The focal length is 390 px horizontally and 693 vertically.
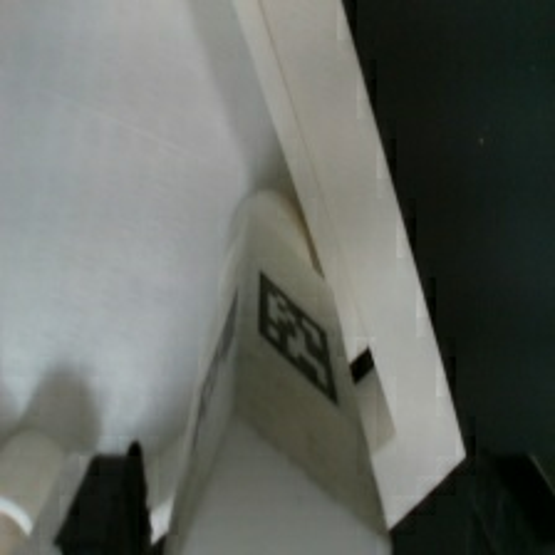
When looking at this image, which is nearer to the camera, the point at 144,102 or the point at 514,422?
the point at 144,102

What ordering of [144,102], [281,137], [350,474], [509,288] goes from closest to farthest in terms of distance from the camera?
[350,474] → [281,137] → [144,102] → [509,288]

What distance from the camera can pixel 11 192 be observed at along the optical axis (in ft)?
0.480

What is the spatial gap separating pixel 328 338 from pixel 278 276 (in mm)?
16

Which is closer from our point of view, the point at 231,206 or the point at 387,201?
the point at 387,201

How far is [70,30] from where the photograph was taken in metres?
0.137

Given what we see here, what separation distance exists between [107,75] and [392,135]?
4.15 inches

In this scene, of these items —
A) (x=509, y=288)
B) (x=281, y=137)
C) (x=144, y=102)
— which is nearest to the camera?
(x=281, y=137)

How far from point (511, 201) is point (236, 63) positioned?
0.112 metres

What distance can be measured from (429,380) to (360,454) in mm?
73

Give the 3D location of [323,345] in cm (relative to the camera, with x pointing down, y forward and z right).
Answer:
(1.0, 9.6, 1.0)

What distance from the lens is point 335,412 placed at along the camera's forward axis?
0.080 meters

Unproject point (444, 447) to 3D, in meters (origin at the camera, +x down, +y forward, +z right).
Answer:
(0.036, 0.144, 0.060)

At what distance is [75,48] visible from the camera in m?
0.138

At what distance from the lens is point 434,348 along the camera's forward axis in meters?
0.136

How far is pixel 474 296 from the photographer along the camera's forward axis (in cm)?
16.3

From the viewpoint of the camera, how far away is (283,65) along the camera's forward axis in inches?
4.61

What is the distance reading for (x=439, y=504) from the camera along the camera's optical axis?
18.3 centimetres

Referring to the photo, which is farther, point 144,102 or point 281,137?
point 144,102

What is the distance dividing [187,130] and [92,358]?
0.218 feet

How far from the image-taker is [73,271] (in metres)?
0.153

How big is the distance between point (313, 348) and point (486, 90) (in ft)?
0.334

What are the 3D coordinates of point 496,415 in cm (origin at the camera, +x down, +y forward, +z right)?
(3.6, 17.5, 9.6)
